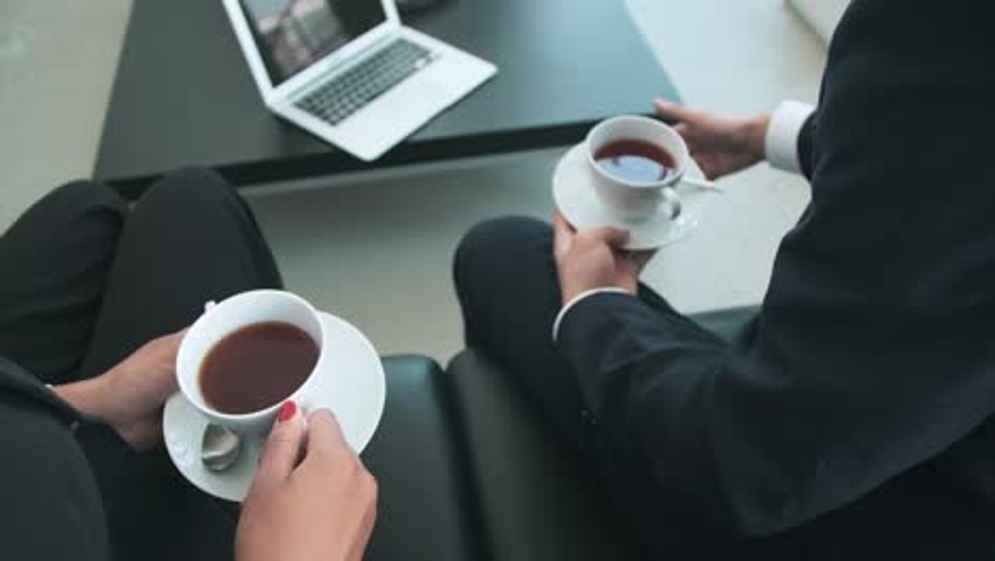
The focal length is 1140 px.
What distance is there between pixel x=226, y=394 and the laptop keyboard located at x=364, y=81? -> 102 cm
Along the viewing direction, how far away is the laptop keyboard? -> 213 cm
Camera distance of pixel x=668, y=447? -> 125 cm
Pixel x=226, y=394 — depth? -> 124 cm
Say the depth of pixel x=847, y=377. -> 105 cm
